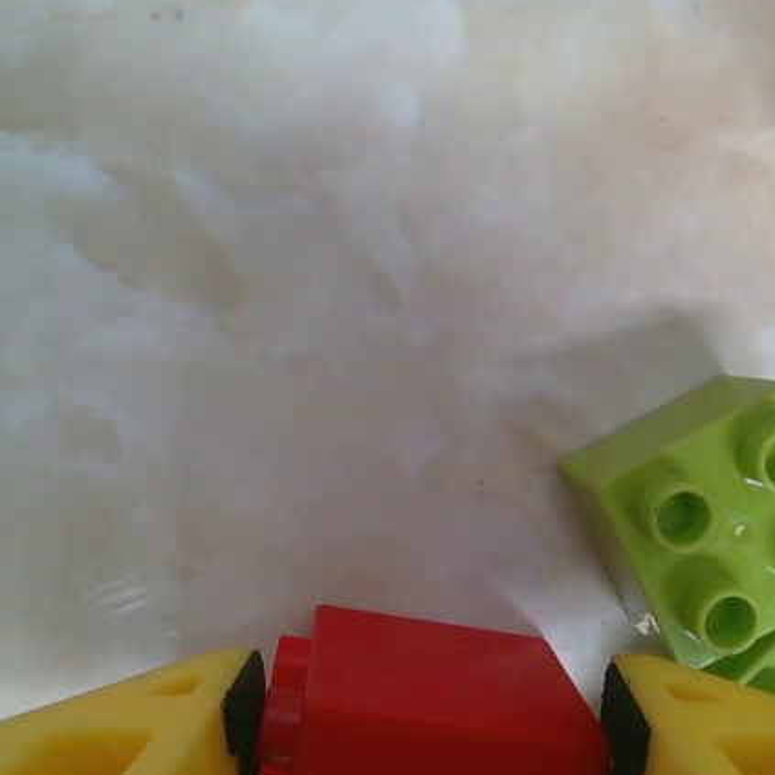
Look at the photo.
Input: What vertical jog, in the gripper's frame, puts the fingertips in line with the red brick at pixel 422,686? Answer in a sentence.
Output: It's 0.003 metres up.
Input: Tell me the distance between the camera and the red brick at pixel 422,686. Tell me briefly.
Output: About 0.091 metres.
